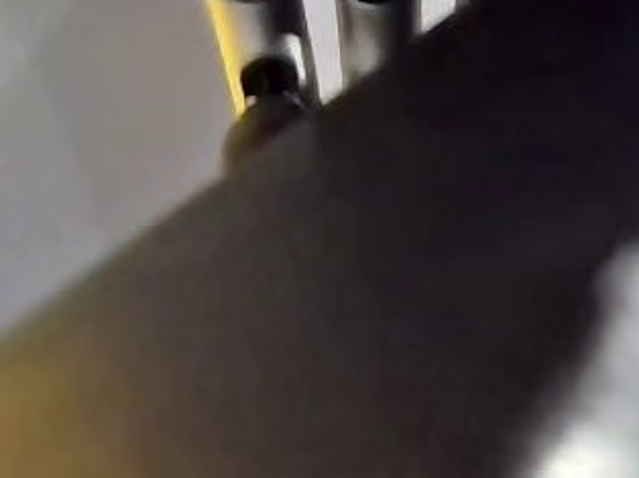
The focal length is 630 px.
**What is the distance between the camera and pixel <583, 476>? Measure in metres. Answer in a sentence.**
The range from the camera to pixel <583, 476> is 0.048 m.

**distance from pixel <228, 153> to pixel <583, 476>? Measure in metres. Tell me briefly.**
Straight-line distance, pixel <228, 153> to pixel <583, 476>: 0.052 m.

**Please tell me the depth of pixel <637, 161> as seen from the camera. Measure in metres. Answer in a sentence.**
Measured from the camera, pixel <637, 161> is 0.052 m away.

**Report the depth value at pixel <554, 149>. Measure in metres. Answer in a sentence.**
Judging by eye, pixel <554, 149> is 0.055 m from the camera.

**Pixel <554, 149> from pixel <332, 438>, distance? Measure in metres. Answer in a sentence.**
Pixel <554, 149> and pixel <332, 438> sit about 0.031 m from each other.

**Who's closer to the camera, pixel <332, 438> or pixel <228, 153>? Answer in a sentence.**
Depth-wise, of pixel <332, 438> and pixel <228, 153>, the nearer is pixel <332, 438>.

**So how far away from us is pixel <359, 125> in this picture? Measure in metres. Answer in a sentence.**
Relative to the camera, pixel <359, 125> sits at a depth of 0.060 m.

